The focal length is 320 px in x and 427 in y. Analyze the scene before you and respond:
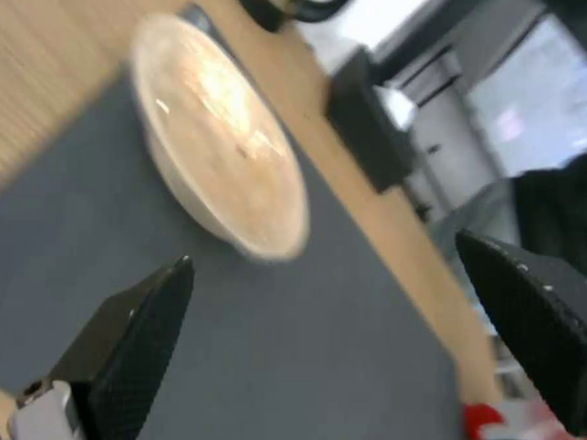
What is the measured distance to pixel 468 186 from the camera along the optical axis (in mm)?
2989

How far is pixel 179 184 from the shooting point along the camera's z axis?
276mm

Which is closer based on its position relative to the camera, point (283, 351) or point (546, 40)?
point (283, 351)

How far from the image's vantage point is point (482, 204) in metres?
1.158

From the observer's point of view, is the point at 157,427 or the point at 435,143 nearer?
the point at 157,427

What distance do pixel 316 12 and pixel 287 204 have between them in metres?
0.350

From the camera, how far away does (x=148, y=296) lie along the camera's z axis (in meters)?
0.092

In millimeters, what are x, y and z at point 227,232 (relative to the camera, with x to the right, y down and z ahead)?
(-59, 8, 287)

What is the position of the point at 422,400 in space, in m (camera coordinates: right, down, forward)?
(0.234, 0.245, 0.572)

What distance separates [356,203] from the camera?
25.12 inches

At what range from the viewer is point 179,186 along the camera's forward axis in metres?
0.279

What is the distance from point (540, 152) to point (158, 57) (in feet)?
10.000

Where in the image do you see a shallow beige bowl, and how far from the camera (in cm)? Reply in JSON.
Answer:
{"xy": [224, 161], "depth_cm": 36.2}

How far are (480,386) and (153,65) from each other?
93.5cm

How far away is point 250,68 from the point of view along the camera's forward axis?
0.512m

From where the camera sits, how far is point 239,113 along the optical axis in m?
0.365

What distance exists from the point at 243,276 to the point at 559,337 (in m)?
0.312

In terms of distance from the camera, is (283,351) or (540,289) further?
(283,351)
